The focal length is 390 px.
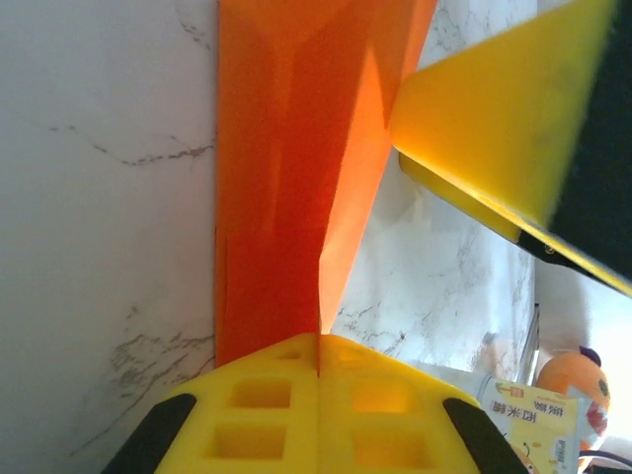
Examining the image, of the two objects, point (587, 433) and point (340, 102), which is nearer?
point (340, 102)

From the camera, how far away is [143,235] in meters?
0.066

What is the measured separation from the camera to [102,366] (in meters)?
0.061

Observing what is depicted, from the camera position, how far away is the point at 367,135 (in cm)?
10.0

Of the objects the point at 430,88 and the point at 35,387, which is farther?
the point at 430,88

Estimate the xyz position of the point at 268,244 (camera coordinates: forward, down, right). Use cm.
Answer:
(8.6, 0.2, -1.0)

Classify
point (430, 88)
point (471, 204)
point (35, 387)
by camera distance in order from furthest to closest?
point (471, 204) → point (430, 88) → point (35, 387)

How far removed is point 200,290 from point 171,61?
4.3 cm

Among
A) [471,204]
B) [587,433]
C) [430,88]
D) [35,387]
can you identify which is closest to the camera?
[35,387]

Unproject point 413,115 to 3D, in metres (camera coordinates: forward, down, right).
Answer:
(0.078, -0.024, 0.020)

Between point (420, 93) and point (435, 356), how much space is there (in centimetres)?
15.9

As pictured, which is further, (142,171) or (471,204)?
(471,204)

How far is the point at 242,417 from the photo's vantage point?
0.189ft

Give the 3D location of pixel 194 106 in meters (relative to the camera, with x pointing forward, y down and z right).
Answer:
(0.074, -0.025, -0.023)

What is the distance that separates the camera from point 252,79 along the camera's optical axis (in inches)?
3.11

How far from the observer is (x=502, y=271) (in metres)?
0.342

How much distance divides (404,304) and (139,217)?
0.122m

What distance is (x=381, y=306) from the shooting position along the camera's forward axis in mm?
144

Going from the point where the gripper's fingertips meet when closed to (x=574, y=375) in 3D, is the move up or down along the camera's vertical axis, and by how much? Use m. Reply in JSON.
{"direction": "down", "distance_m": 0.168}

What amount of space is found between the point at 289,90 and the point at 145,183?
1.48 inches

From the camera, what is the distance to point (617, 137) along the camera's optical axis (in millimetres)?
55

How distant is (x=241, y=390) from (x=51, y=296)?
3.4 centimetres

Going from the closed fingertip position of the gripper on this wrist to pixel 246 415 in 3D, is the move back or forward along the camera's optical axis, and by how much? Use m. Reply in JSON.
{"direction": "back", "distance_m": 0.037}

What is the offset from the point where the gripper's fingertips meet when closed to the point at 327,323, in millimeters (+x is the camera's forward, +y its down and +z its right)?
(16, -4, 3)

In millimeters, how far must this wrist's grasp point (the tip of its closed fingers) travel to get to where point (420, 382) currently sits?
33

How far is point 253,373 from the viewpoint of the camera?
7.0 centimetres

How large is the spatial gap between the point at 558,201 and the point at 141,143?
6.8 cm
